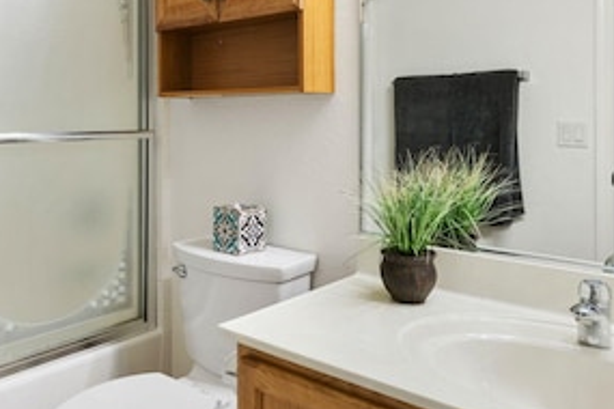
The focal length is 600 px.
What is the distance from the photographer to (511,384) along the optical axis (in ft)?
4.02

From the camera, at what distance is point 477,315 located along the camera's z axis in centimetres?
133

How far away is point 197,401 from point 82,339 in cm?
63

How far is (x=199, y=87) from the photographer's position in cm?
195

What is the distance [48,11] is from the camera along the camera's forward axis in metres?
1.69

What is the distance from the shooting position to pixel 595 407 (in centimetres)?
117

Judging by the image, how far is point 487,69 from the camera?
1.42 m

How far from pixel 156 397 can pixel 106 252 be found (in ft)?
2.13

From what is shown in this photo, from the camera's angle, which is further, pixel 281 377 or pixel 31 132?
pixel 31 132

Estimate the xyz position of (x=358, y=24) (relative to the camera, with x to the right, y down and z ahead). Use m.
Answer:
(0.13, -0.49, 1.60)

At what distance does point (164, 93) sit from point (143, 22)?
315 millimetres

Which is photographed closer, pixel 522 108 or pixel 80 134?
pixel 522 108

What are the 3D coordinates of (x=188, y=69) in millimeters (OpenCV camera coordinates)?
(-409, -461, 1971)

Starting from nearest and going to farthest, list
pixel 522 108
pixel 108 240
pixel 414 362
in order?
pixel 414 362, pixel 522 108, pixel 108 240

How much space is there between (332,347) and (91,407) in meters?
0.69

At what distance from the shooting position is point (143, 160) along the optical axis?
208cm

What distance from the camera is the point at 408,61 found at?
1.53m

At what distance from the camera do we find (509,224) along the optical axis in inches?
56.7

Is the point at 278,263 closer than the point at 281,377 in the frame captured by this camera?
No

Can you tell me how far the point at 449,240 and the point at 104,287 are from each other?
1150 millimetres

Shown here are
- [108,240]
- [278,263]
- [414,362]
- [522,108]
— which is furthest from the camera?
[108,240]

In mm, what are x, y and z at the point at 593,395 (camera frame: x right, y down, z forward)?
(485, 322, 1172)

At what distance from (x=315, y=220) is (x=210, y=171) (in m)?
0.45
